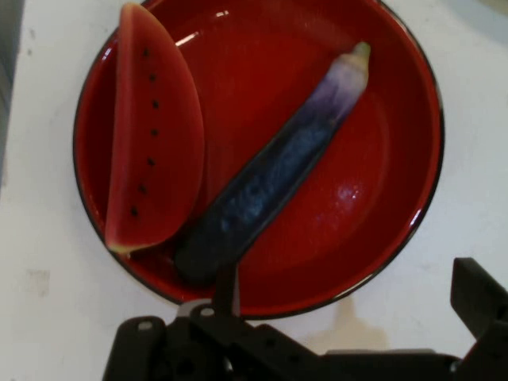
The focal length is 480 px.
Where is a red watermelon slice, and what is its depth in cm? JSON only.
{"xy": [151, 128], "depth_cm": 28.5}
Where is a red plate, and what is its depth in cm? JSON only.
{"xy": [382, 158], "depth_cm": 33.1}
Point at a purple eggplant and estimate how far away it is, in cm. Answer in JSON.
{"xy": [270, 178], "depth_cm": 29.9}
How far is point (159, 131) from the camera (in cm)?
29.2
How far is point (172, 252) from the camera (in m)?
0.317
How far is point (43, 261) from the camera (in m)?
0.348
